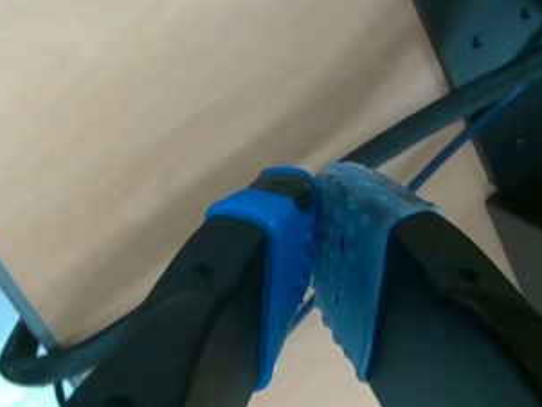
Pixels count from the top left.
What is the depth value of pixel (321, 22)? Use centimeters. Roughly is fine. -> 34
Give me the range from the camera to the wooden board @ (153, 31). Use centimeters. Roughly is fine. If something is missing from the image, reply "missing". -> 32
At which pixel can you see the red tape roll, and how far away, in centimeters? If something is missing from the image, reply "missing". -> missing
